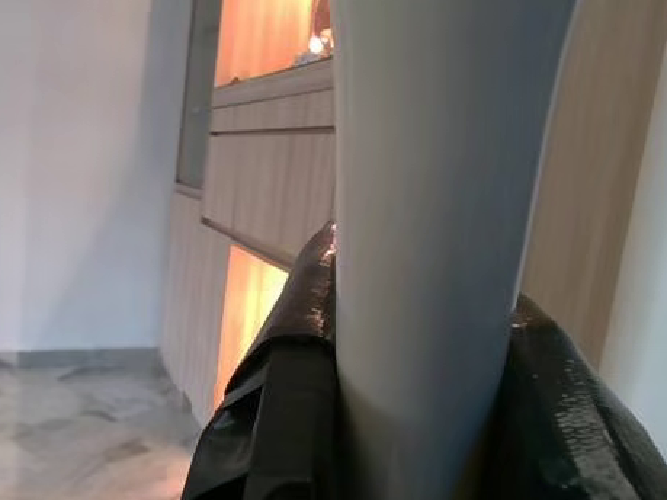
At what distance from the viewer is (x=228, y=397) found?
0.263 ft

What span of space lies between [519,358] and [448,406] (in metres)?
0.011

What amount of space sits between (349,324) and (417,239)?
0.013m

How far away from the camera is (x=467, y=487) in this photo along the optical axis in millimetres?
72

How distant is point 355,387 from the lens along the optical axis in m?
0.066

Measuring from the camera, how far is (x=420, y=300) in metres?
0.060

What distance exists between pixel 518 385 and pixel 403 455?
16 mm

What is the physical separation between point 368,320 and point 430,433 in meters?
0.015

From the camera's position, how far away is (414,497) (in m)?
0.071

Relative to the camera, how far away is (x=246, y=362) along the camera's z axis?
0.089 metres

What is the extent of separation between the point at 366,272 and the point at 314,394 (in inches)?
0.56

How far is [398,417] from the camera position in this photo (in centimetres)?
6.5

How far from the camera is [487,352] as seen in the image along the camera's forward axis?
0.062m

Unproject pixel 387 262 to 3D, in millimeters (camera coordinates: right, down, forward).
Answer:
(6, 1, 60)

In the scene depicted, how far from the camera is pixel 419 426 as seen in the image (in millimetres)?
65

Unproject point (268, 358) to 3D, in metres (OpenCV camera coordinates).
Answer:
(-0.009, 0.014, 0.078)

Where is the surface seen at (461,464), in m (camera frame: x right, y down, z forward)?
(0.015, 0.026, 0.069)
